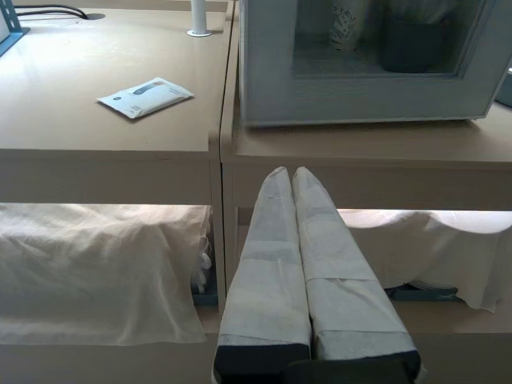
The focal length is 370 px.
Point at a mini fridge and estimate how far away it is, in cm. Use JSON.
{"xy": [358, 55], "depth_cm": 64.3}
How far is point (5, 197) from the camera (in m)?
0.548
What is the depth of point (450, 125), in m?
0.588
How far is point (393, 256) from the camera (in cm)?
82.3
